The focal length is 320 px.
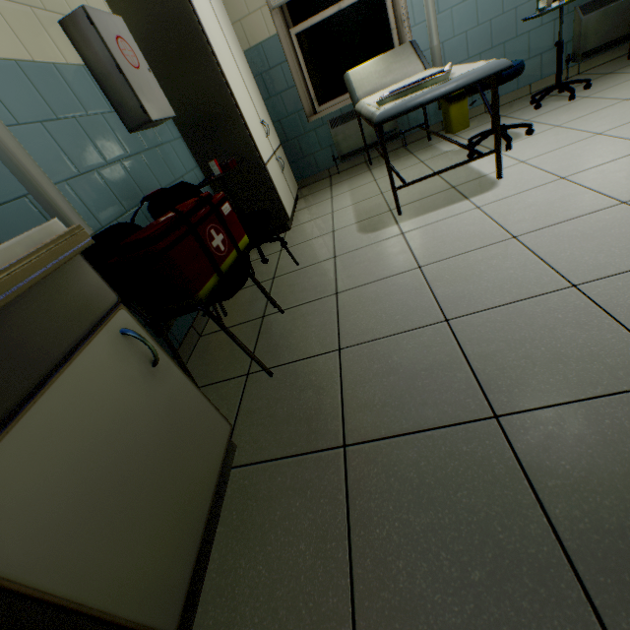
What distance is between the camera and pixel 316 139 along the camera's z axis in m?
4.07

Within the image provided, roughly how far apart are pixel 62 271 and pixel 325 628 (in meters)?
1.06

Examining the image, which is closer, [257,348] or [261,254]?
[257,348]

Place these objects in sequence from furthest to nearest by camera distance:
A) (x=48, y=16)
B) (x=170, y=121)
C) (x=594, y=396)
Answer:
(x=170, y=121) > (x=48, y=16) > (x=594, y=396)

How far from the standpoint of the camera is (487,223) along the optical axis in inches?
74.0

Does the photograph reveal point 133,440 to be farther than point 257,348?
No

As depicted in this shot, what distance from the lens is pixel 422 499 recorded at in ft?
2.92

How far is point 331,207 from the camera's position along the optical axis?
10.7 feet

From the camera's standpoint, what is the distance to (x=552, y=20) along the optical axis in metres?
3.35

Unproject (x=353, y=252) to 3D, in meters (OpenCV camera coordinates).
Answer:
(0.28, -0.45, 2.26)

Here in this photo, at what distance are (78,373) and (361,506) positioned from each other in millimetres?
839

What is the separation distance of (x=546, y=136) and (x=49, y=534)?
3615mm

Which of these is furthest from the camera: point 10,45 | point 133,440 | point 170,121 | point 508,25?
point 508,25

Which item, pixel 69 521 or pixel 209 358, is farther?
pixel 209 358

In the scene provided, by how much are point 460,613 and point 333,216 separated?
9.32 ft

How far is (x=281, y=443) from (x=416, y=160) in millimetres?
3288

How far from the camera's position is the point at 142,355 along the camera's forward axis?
92 centimetres

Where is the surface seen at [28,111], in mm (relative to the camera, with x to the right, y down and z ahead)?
(-1311, -929, 1439)

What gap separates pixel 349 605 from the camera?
0.77 m

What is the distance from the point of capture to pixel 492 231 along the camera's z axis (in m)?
1.80

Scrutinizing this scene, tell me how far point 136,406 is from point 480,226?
1.96 metres

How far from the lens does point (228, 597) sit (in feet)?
2.91

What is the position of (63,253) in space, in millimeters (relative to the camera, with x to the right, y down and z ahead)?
(-565, -138, 707)
